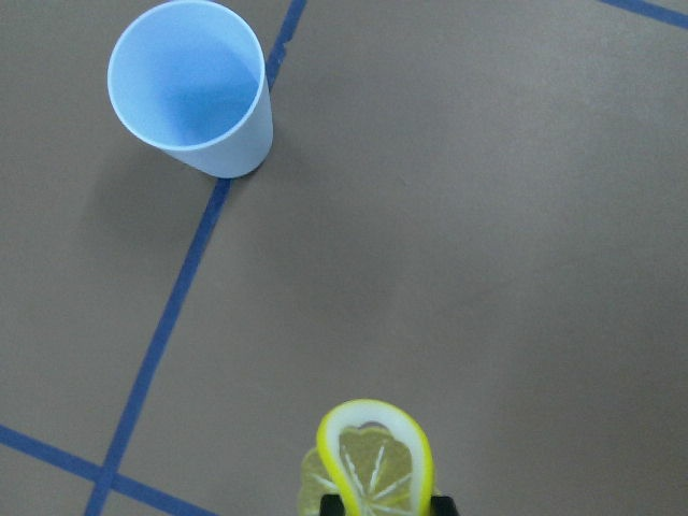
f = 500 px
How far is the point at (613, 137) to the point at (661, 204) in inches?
2.0
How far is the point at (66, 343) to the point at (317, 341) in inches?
6.1
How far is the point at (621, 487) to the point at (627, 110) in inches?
9.1
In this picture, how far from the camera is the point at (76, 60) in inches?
12.9
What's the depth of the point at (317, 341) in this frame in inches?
11.9
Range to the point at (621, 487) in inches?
11.4
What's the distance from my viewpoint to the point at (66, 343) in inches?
12.0
